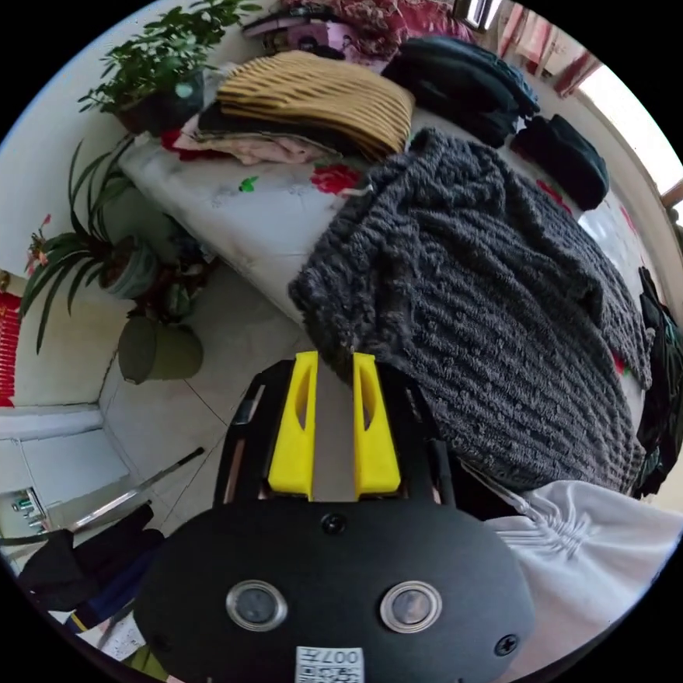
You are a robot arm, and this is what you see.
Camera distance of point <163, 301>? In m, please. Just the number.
1.104
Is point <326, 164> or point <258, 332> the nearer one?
point <326, 164>
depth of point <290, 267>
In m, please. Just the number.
0.306
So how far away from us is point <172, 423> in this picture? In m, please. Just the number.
1.171
